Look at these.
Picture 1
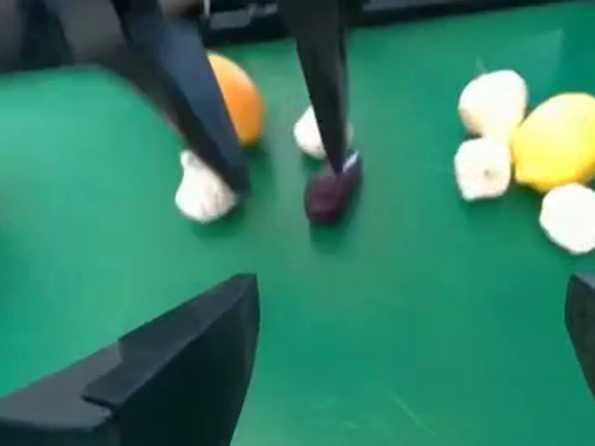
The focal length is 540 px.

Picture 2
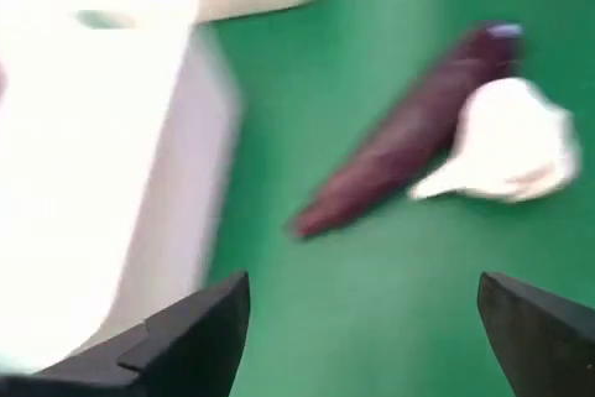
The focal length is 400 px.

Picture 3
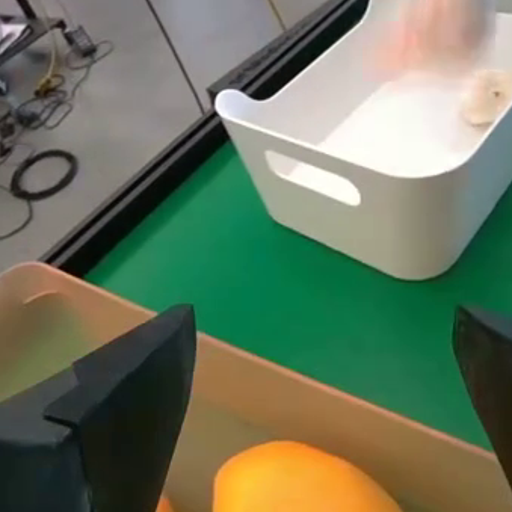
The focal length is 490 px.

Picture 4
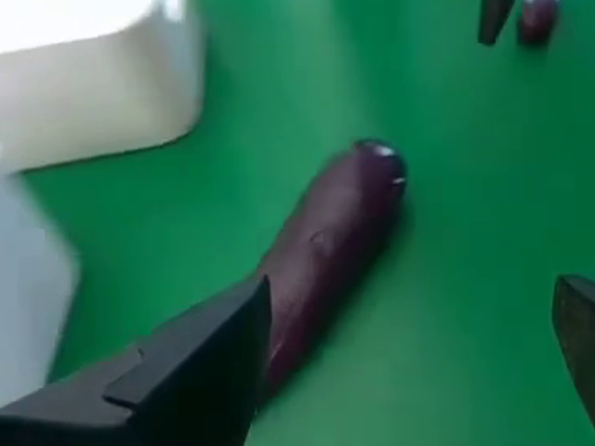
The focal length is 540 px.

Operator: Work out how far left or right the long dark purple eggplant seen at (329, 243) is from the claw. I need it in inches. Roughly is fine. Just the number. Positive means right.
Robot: -1
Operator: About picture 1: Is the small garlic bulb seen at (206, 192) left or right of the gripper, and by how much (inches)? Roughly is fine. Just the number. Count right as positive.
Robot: -4
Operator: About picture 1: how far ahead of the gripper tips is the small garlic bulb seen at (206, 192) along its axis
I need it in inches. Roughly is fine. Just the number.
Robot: 7
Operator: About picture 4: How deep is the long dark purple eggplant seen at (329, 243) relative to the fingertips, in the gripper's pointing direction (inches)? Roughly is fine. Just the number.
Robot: 4
